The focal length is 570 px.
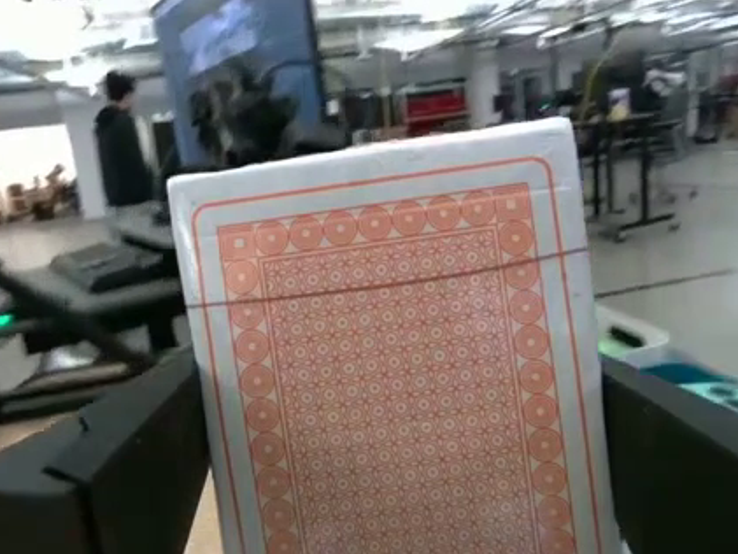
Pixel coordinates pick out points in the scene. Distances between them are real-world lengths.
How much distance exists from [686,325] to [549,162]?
3264 millimetres

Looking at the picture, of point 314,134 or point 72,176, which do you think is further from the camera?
point 72,176

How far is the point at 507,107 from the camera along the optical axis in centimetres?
558.3

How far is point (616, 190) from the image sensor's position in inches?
203.30

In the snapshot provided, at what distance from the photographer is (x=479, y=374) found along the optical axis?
9.3 centimetres

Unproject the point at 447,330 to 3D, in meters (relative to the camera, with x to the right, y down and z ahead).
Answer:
(0.013, 0.009, 0.093)

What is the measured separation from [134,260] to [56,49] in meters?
4.55

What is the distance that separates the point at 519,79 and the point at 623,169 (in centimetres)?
128.0

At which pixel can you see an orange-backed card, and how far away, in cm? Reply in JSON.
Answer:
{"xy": [388, 367], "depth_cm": 9.3}

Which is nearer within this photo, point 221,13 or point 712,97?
point 221,13

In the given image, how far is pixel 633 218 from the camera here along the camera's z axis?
4.82m

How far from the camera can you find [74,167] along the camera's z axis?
4910mm

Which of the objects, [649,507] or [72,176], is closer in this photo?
[649,507]

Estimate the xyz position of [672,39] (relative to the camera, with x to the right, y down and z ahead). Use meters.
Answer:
(2.876, -2.257, 5.504)

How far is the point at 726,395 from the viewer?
425 mm

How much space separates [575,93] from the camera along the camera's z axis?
5174 millimetres

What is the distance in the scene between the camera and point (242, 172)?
0.09 m

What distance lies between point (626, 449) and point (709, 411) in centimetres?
1.4
